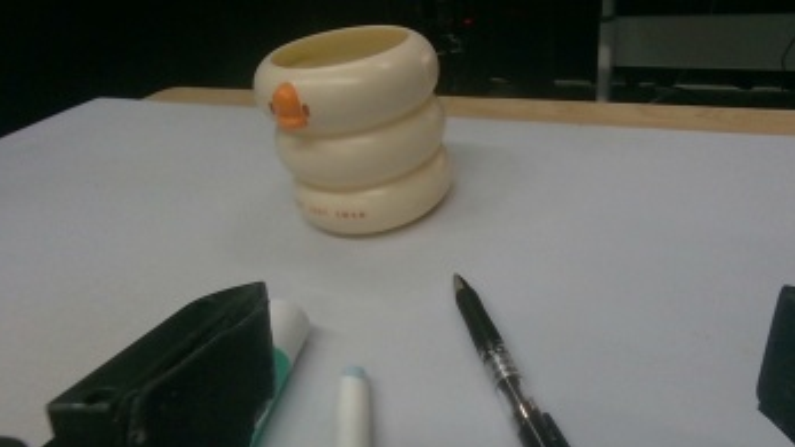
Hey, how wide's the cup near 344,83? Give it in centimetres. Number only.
9.4

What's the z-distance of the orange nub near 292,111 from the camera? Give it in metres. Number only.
0.247

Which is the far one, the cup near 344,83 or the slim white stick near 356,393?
cup

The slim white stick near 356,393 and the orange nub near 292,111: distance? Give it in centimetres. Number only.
14.4

